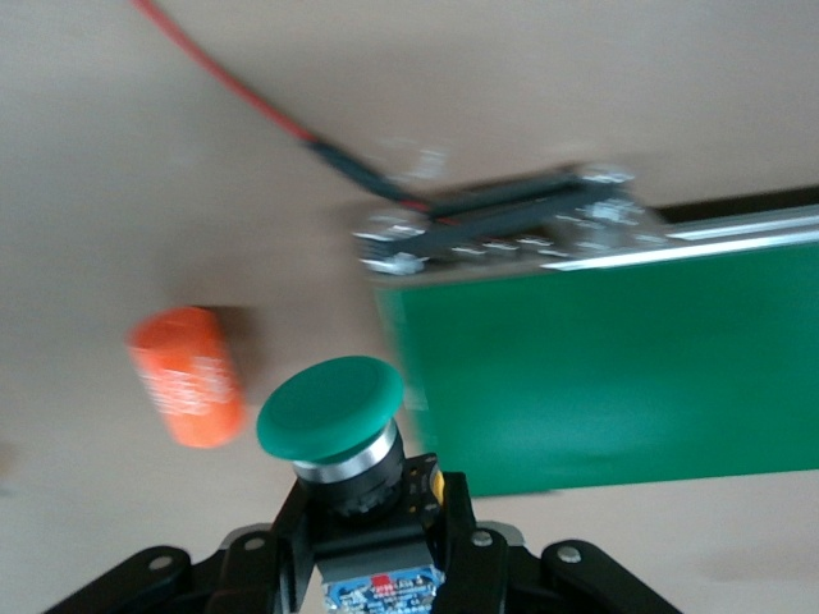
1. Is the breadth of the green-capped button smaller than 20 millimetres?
no
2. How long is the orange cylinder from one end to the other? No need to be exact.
91 millimetres
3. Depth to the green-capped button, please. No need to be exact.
128 millimetres
